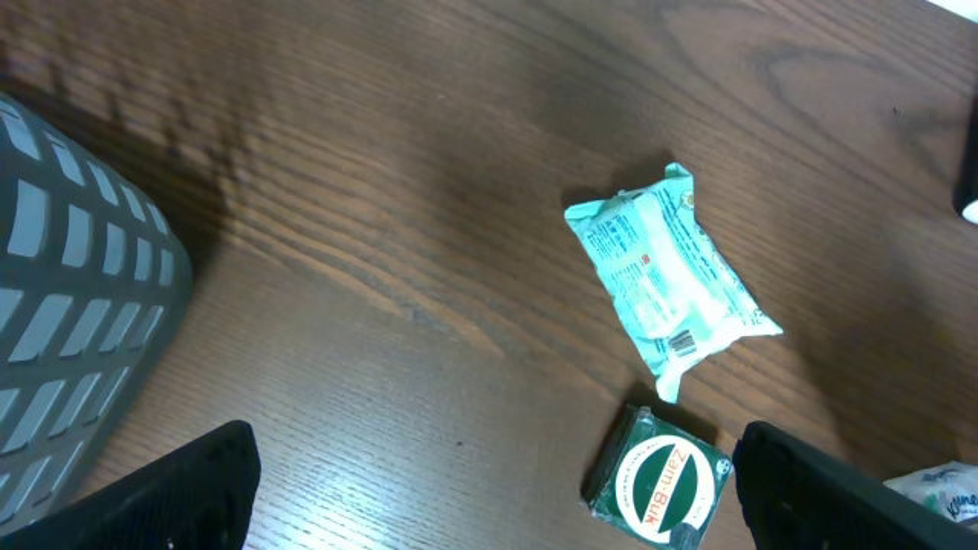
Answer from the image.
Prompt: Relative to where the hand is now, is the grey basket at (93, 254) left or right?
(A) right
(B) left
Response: B

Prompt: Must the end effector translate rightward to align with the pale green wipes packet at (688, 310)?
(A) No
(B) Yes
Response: B

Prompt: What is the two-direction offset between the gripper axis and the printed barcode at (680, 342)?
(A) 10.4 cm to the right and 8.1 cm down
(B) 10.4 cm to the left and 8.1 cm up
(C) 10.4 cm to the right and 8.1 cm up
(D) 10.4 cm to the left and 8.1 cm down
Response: A

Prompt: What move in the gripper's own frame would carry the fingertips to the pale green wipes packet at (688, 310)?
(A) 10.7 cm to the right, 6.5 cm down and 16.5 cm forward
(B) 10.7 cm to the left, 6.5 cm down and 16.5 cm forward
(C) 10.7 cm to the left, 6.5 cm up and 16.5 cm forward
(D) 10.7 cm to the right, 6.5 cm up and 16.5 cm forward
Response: A

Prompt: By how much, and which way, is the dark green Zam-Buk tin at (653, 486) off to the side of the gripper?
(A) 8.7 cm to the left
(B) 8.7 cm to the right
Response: B

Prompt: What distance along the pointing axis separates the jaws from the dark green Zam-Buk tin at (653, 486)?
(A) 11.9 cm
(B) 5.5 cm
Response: A

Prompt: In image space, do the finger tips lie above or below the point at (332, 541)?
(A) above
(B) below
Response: A

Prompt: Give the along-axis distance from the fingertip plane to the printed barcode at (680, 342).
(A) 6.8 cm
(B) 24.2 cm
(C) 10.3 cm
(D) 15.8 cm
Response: D

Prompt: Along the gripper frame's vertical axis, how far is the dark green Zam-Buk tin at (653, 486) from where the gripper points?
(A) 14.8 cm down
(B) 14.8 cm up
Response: A

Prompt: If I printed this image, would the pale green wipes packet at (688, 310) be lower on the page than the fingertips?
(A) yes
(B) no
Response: B

